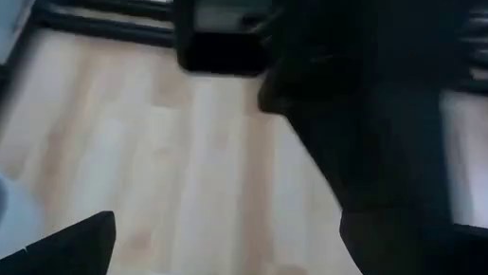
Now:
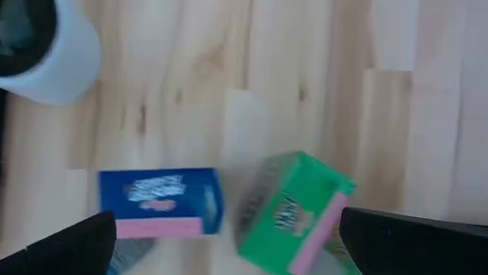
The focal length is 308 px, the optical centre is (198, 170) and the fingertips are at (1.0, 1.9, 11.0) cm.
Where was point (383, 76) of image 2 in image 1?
[282, 270]
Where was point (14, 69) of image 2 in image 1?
out of view
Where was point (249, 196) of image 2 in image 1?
out of view
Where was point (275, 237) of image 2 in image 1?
out of view
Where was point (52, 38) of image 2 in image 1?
out of view
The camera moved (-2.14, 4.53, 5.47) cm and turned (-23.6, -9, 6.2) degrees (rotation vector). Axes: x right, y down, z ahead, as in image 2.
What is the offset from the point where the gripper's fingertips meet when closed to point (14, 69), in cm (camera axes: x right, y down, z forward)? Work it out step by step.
Same point in image 1: out of view, so can't triangulate
Depth by eye ≈ 24.4 cm
Right of the camera ≈ -14.8 cm
Down from the camera ≈ -8.1 cm
From the fingertips = (right, down, depth) - fingertips = (-14.8, -8.1, 24.4) - (1.0, 1.9, 11.0) = (-15.8, -10.0, 13.4) cm
Between the fingers? no
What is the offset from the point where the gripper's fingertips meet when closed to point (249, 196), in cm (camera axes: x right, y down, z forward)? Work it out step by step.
Same point in image 1: out of view, so can't triangulate
Depth by eye ≈ 28.9 cm
Right of the camera = (x - centre x) · depth / focal length = (249 - 198) · 28.9 / 308 = 4.8 cm
Down from the camera = (y - centre y) · depth / focal length = (196 - 170) · 28.9 / 308 = 2.4 cm
From the fingertips = (right, down, depth) - fingertips = (4.8, 2.4, 28.9) - (1.0, 1.9, 11.0) = (3.8, 0.5, 17.9) cm
Between the fingers? no
